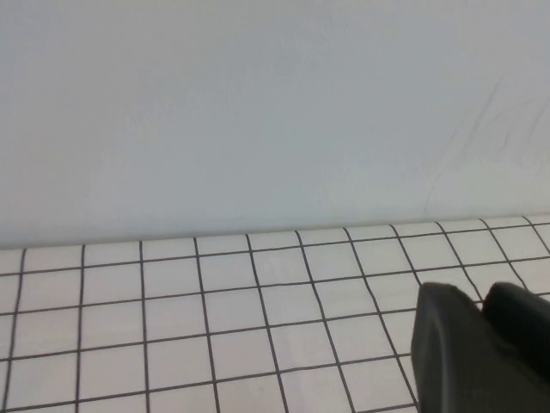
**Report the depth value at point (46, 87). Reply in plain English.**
Point (46, 87) is at a depth of 14.1 inches.

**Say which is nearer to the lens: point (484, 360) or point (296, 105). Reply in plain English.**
When point (484, 360) and point (296, 105) are compared by distance to the camera, the closer is point (484, 360).

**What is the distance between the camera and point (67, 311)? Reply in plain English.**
The photo places point (67, 311) at a depth of 16.6 inches.

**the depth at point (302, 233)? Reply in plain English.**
Looking through the camera, point (302, 233) is about 19.8 inches away.

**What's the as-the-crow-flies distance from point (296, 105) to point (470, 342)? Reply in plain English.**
The Euclidean distance from point (296, 105) to point (470, 342) measures 13.1 inches.

